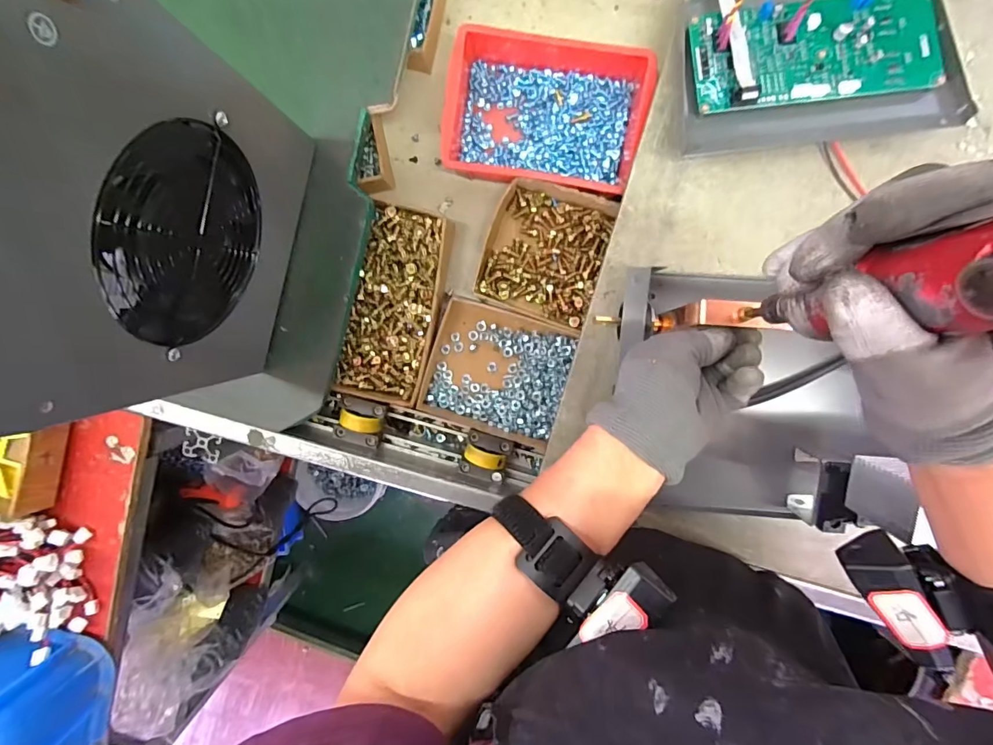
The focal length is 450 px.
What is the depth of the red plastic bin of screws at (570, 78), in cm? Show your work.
Edge pixels: (444, 97), (645, 125)
Real size ≈ 21.0 cm
Apparent size = sqrt((645 - 444)^2 + (125 - 97)^2) = 203 px
Distance = focal length * real size / apparent size = 450 * 21.0 / 203 = 46.6 cm
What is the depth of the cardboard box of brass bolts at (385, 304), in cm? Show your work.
Edge pixels: (418, 211), (374, 400)
Real size ≈ 22.1 cm
Apparent size = sqrt((418 - 374)^2 + (400 - 211)^2) = 194 px
Distance = focal length * real size / apparent size = 450 * 22.1 / 194 = 51.3 cm
